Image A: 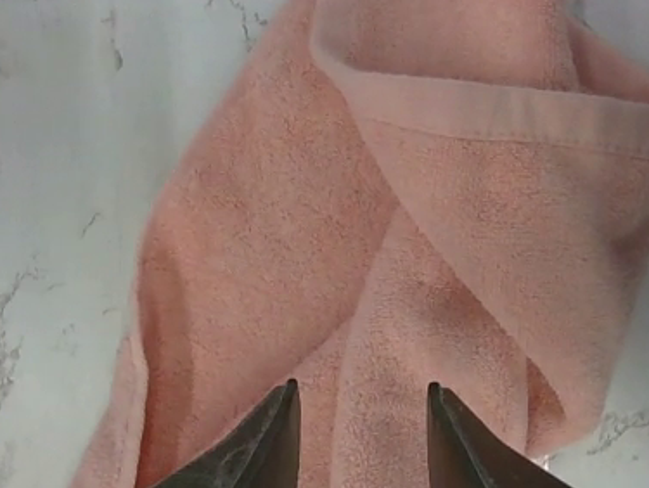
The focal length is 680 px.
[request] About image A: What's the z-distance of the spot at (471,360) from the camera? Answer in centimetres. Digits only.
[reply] 21.7
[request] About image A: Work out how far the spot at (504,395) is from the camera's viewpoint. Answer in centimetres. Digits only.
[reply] 21.7
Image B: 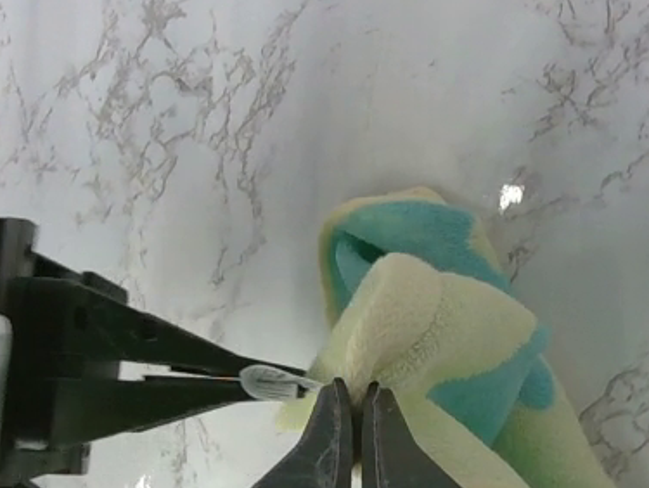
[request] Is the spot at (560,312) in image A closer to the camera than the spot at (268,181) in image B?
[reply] yes
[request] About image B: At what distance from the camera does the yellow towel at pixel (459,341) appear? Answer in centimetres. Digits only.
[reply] 18.3
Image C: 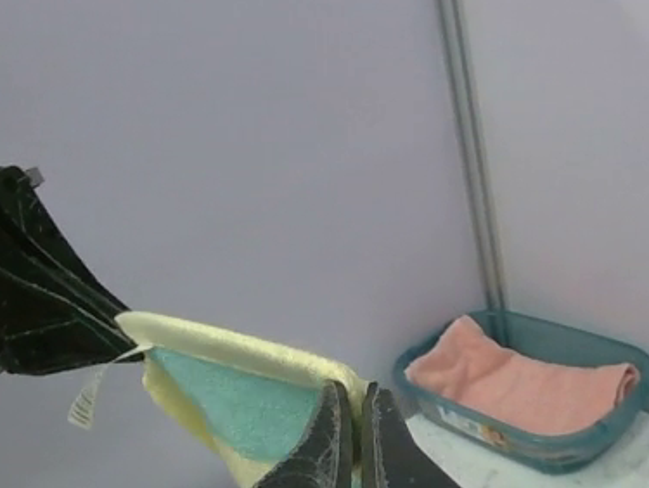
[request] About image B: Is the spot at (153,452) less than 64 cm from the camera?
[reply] yes
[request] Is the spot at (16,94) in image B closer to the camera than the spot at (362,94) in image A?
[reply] no
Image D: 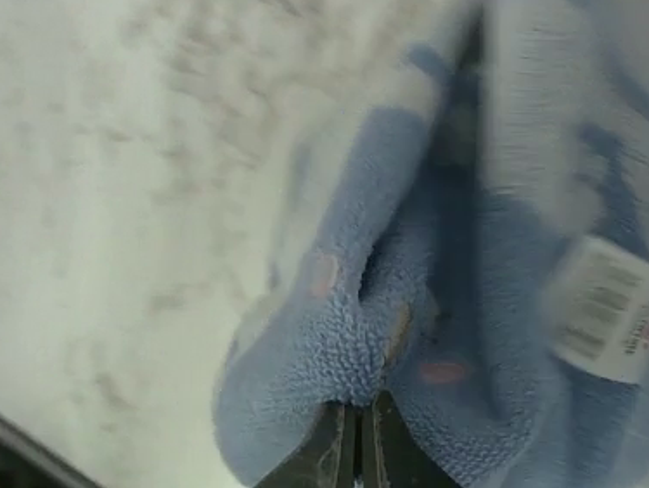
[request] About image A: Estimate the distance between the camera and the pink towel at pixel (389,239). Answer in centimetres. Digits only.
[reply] 24.1
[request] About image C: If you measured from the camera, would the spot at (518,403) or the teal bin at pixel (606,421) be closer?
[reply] teal bin at pixel (606,421)
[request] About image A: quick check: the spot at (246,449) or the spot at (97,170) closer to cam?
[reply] spot at (246,449)
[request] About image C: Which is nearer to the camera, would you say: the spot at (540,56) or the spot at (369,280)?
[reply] spot at (540,56)
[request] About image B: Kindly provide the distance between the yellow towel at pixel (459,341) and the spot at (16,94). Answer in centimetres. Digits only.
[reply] 40.4
